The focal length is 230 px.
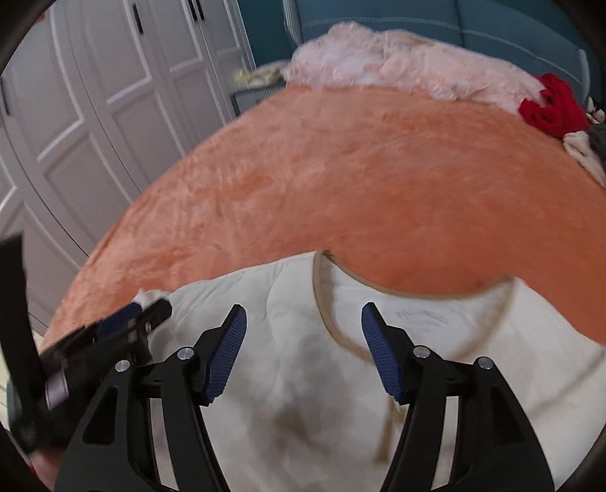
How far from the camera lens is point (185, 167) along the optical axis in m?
0.462

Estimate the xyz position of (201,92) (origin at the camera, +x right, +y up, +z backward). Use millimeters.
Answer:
(-608, 915, -1073)

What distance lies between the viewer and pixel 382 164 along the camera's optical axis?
0.334 meters

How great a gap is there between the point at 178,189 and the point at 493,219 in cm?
51.9

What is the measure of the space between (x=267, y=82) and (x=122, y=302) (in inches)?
54.61

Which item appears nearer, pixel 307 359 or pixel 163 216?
pixel 307 359

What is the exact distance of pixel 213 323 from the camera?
0.175 metres

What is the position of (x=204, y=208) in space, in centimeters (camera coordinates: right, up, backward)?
(-15.3, 5.8, -33.6)

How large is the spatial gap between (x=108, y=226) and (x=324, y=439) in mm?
1125

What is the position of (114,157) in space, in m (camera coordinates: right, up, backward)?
(-0.841, 0.391, -0.728)

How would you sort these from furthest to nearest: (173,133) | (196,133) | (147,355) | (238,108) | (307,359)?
(238,108) > (196,133) > (173,133) > (307,359) > (147,355)

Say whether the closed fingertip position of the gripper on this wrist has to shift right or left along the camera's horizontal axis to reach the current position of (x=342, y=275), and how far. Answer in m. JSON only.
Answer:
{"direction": "right", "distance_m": 0.034}

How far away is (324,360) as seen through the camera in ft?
0.492

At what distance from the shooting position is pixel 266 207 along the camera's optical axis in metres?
0.309

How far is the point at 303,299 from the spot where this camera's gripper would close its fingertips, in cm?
5.0

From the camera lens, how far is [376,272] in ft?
0.704

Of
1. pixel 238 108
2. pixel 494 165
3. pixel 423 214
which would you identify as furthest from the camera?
pixel 238 108

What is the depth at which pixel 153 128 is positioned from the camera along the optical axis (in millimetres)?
876

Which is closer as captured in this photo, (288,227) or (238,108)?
(288,227)

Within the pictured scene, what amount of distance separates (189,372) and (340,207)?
253 mm

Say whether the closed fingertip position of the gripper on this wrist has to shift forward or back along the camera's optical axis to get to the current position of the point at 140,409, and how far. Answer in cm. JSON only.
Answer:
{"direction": "back", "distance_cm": 7.9}

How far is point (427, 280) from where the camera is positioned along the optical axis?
0.645 feet

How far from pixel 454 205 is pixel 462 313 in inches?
6.18

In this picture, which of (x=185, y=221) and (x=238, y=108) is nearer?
(x=185, y=221)

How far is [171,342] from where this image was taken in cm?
16.6

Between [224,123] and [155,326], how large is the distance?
1517mm

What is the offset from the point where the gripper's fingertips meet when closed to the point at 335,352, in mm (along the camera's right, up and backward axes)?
(22, -40, -24)
